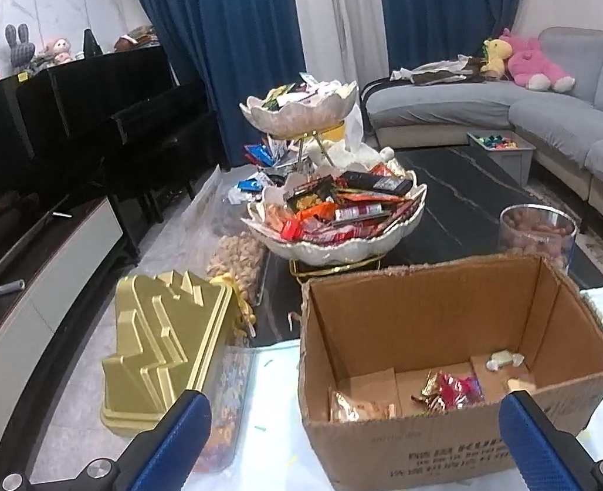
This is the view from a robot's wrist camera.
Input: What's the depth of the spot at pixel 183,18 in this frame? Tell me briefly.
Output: Approximately 7.0 feet.
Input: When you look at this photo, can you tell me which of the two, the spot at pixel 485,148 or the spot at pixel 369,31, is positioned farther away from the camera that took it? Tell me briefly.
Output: the spot at pixel 369,31
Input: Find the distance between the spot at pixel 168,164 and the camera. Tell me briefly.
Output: Roughly 6.2 feet.
